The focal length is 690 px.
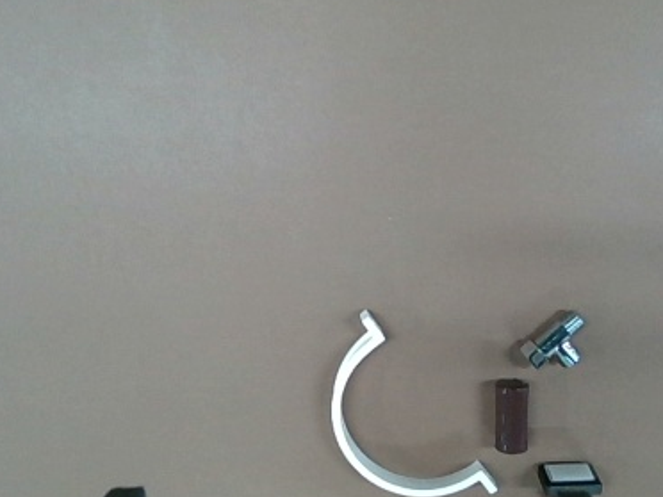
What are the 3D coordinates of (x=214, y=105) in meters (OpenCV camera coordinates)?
(-0.096, -0.119, 0.592)

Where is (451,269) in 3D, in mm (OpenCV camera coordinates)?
(106, 19, 599)

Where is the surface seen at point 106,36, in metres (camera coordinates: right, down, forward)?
(-0.184, -0.174, 0.589)

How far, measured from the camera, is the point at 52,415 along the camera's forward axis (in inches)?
24.97

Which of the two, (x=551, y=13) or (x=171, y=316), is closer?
(x=551, y=13)

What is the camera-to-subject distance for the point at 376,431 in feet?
2.036

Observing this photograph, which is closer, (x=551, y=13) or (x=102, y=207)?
(x=551, y=13)

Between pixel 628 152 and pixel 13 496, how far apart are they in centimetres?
62.9

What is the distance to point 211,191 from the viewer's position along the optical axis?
0.601 meters

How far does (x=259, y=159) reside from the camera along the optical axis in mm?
596

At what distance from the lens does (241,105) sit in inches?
23.25

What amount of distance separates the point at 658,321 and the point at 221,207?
1.309 ft

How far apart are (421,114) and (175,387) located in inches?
12.68

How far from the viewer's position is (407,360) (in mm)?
611

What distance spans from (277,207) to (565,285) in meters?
0.262

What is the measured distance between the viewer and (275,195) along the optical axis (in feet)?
1.965

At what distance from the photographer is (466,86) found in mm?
578

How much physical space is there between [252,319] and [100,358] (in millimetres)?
139

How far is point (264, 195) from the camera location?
59.9 cm

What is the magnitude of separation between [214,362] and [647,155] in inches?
16.52

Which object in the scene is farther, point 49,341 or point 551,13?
point 49,341
